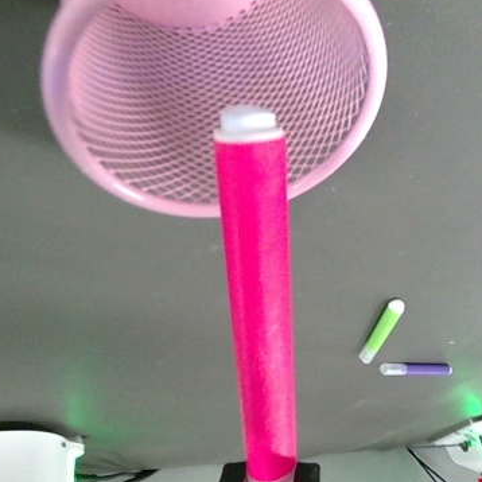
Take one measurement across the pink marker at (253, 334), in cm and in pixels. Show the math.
Real size ≈ 1.4 cm
Endpoints: (232, 336), (293, 333)
Apparent size = √((293 − 232)² + (336 − 333)²) = 61 px
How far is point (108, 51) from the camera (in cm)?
17.9
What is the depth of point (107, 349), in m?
0.455
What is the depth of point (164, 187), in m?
0.171
